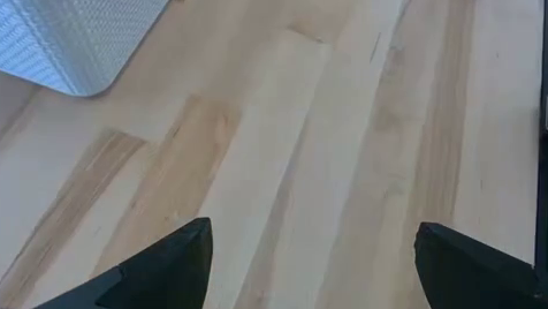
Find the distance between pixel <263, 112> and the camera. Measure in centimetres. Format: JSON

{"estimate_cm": 28.6}

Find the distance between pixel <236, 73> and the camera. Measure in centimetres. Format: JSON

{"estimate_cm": 29.8}

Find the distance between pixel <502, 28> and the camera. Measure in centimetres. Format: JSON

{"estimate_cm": 36.3}

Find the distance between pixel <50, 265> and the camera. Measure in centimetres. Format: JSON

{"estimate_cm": 22.1}

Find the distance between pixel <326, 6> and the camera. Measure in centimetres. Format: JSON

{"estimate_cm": 34.3}

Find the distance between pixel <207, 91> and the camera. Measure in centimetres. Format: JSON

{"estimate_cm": 28.8}

